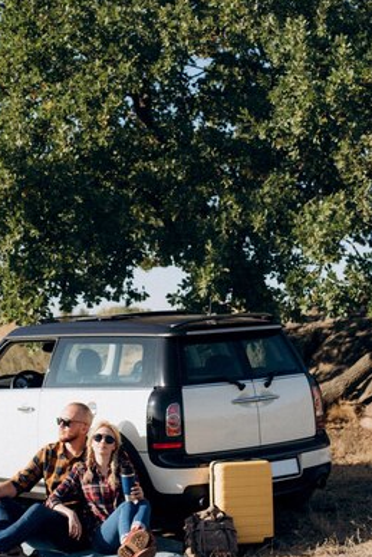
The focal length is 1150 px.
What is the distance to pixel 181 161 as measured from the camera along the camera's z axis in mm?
16674

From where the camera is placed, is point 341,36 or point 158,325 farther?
point 341,36

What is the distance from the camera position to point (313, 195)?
16.8 meters

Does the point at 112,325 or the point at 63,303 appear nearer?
the point at 112,325

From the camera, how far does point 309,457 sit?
33.5 ft

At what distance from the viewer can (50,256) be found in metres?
15.9

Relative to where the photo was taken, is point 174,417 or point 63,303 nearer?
point 174,417

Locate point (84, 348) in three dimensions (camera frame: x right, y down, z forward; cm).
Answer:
(-93, 63, 1044)

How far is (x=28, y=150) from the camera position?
15.6m

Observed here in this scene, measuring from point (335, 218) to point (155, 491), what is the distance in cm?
660

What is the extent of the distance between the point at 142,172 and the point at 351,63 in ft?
11.5

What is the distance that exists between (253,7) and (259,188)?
2.79 meters

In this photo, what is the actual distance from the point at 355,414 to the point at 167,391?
891 cm

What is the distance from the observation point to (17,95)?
16.8m

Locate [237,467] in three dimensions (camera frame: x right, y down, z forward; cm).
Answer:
(41, 152, 931)

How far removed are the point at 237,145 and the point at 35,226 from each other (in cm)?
329

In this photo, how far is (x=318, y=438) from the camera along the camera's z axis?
34.2ft

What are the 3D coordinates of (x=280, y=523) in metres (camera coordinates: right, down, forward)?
(0.88, 2.27, 10.75)

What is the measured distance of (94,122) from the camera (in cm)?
1633

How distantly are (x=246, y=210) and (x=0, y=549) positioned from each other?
8.11 meters

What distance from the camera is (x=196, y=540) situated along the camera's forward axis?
29.6ft
